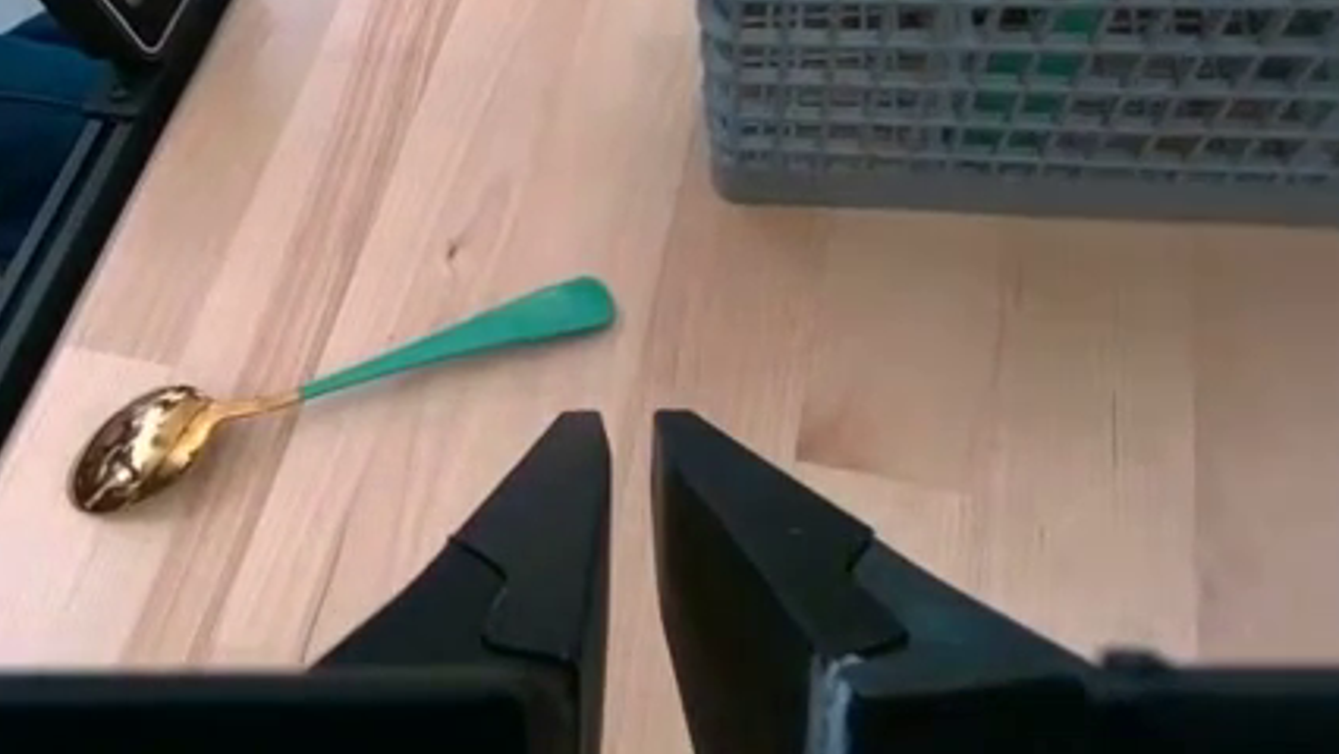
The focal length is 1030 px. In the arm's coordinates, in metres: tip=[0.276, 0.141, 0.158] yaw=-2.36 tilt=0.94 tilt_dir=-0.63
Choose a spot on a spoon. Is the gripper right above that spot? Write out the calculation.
Spoon: at (143, 450)
Going straight down, the gripper lands at: (707, 729)
Offset right in the picture ≈ -0.154 m
Offset up in the picture ≈ 0.077 m
Picture right, in the arm's axes = (cos(yaw), sin(yaw)) = (cos(-2.36), sin(-2.36)) = (-0.710, -0.704)
Picture up, in the arm's axes = (-sin(yaw), cos(yaw)) = (0.704, -0.710)
Move = offset right × picture right + offset up × picture up = -0.154 × (-0.710, -0.704) + 0.077 × (0.704, -0.710) = (0.164, 0.054) m
Goal = tip + move = (0.276, 0.141) + (0.164, 0.054) = (0.440, 0.195) m
Distance to move = √(0.164² + 0.054²) = 0.173 m
Lined up (within 0.02 m)? 0.173 ≥ 0.02, so no
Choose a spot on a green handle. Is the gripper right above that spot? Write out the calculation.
Green handle: at (564, 312)
Going straight down, the gripper lands at: (707, 729)
Offset right in the picture ≈ -0.032 m
Offset up in the picture ≈ 0.114 m
Picture right, in the arm's axes = (cos(yaw), sin(yaw)) = (cos(-2.36), sin(-2.36)) = (-0.710, -0.704)
Picture up, in the arm's axes = (-sin(yaw), cos(yaw)) = (0.704, -0.710)
Move = offset right × picture right + offset up × picture up = -0.032 × (-0.710, -0.704) + 0.114 × (0.704, -0.710) = (0.103, -0.058) m
Goal = tip + move = (0.276, 0.141) + (0.103, -0.058) = (0.379, 0.083) m
Distance to move = √(0.103² + (-0.058)²) = 0.118 m
Lined up (within 0.02 m)? 0.118 ≥ 0.02, so no
